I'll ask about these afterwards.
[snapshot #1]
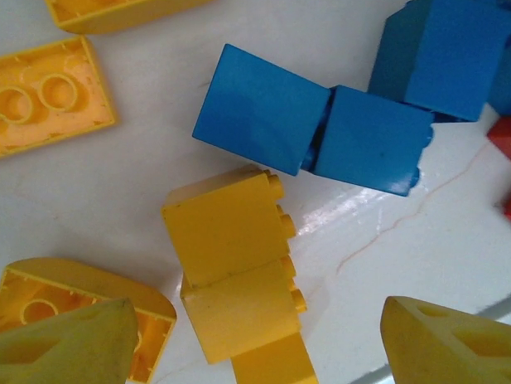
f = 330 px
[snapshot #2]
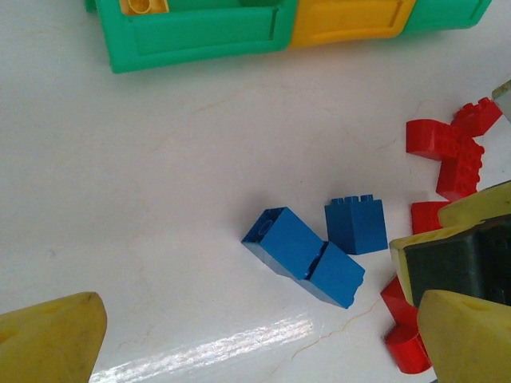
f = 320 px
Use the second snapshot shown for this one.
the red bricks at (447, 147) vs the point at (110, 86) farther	The red bricks at (447, 147)
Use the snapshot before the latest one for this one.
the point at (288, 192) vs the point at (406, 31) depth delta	2.6 cm
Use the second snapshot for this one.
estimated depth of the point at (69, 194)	18.4 cm
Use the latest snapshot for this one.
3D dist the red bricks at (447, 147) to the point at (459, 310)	27.2 cm
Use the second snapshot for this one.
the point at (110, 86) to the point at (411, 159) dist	27.1 cm
